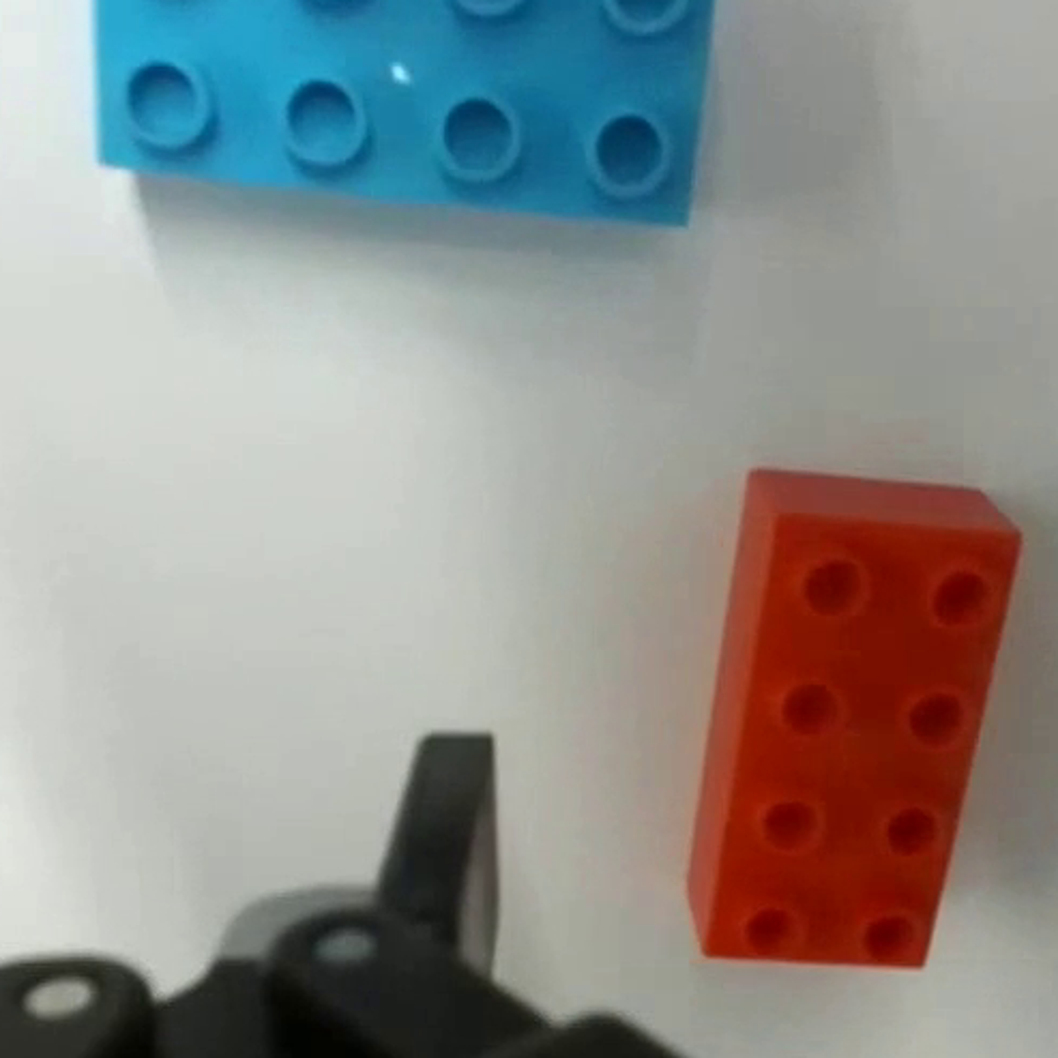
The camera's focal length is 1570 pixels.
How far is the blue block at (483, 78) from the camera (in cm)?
17.1
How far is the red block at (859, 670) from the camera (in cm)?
21.8
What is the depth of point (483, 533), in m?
0.215
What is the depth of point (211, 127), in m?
0.175
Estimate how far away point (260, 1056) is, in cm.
11.1
